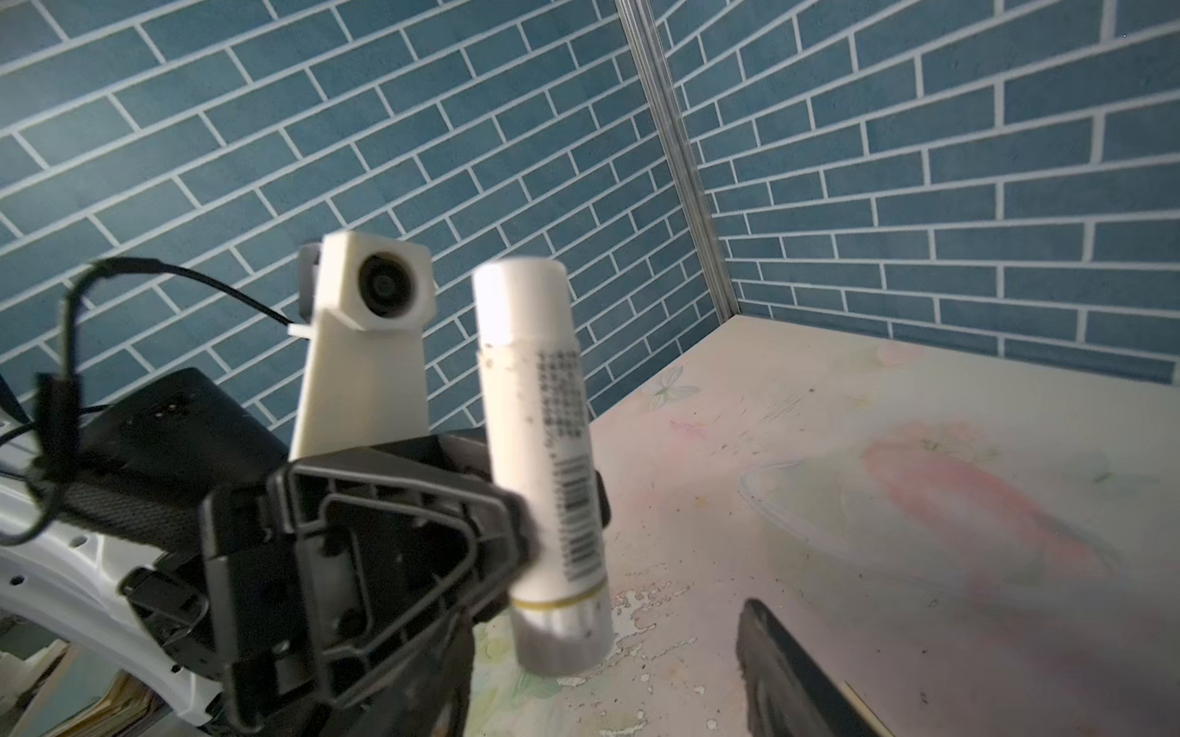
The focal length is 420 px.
the white glue stick at 530,357 distance to camera: 3.8 in
the white glue stick at 530,357 breadth: 0.9 in
